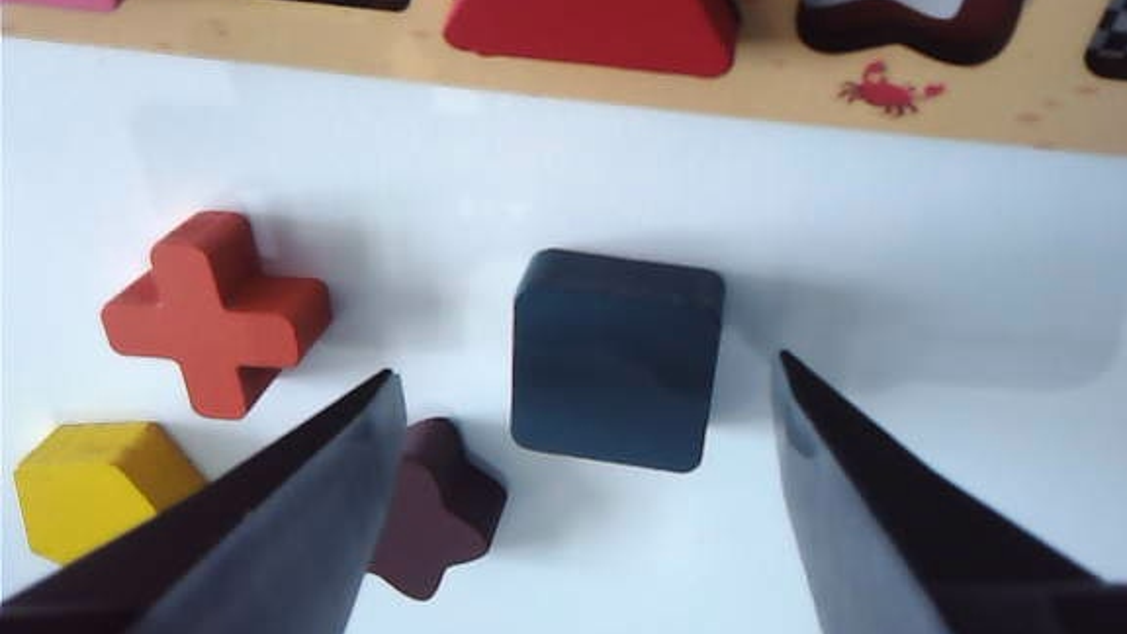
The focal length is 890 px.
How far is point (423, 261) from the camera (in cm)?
15.0
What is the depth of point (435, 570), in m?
0.166
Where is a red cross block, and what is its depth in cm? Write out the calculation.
Position in the image: (206, 310)
Edge pixels: (151, 259), (281, 369)
Size in pixels = √((281 - 151)² + (369 - 259)²) = 170 px
True size ≈ 2.7 cm
Distance from the camera = focal length × true size / size in pixels = 890 × 2.7 / 170 = 14.1 cm
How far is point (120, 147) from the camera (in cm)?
14.5
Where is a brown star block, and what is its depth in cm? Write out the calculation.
Position in the image: (445, 503)
Edge pixels: (420, 597), (462, 442)
Size in pixels = √((462 - 420)² + (597 - 442)²) = 161 px
True size ≈ 3.1 cm
Distance from the camera = focal length × true size / size in pixels = 890 × 3.1 / 161 = 17.1 cm
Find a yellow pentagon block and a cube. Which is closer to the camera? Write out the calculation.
Yellow pentagon block: pixel (92, 480), depth ≈ 16.8 cm
Cube: pixel (615, 337), depth ≈ 13.8 cm
Comparison: 13.8 < 16.8
Closer: cube
